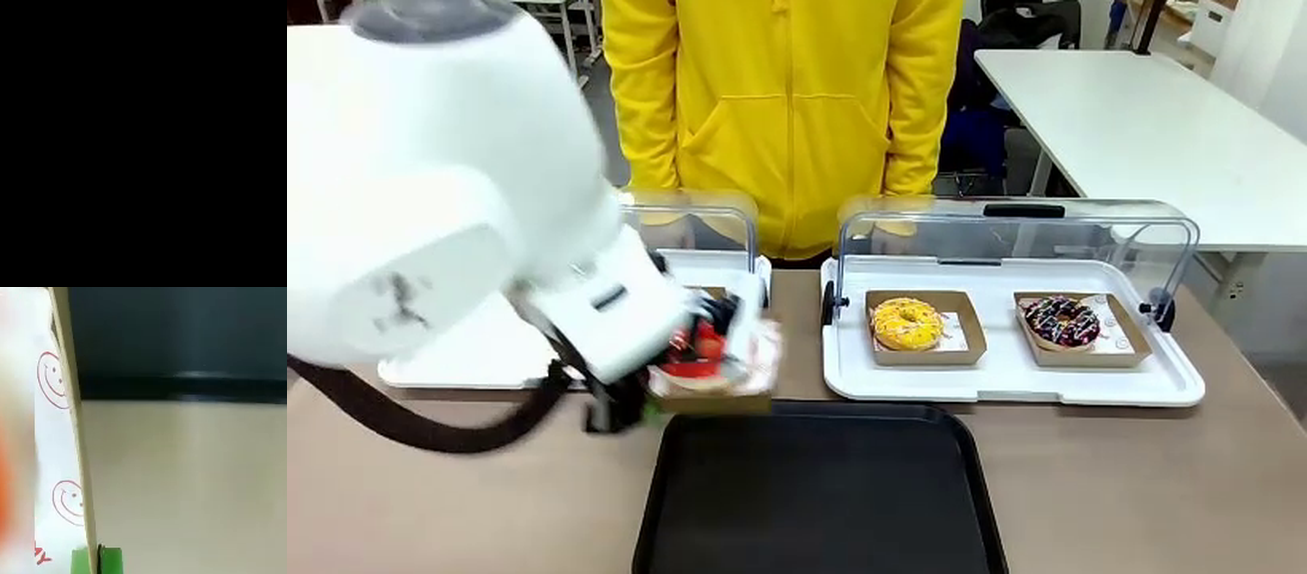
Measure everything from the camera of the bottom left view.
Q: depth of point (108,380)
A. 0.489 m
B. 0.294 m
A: B.
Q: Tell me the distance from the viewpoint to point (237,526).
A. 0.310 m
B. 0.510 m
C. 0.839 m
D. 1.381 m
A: A.
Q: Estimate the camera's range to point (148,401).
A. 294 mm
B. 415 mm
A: A.
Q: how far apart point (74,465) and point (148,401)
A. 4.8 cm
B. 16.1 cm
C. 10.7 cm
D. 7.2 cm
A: B.
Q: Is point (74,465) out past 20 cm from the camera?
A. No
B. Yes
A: A.
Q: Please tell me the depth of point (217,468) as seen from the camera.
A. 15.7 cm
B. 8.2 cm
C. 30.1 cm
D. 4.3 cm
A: C.
